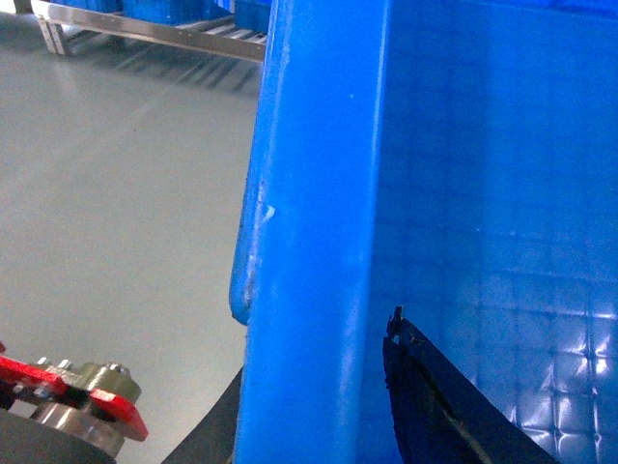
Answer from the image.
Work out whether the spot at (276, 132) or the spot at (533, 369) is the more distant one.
the spot at (533, 369)
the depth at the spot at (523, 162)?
approx. 23.4 centimeters
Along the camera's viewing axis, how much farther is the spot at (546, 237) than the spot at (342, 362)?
approx. 16.5 centimeters
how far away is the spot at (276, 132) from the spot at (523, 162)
approx. 21.5 centimeters
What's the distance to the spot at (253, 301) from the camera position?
approx. 6.1 centimeters
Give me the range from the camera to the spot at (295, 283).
approx. 6.1 centimeters
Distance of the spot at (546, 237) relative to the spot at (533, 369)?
approx. 7.6 centimeters
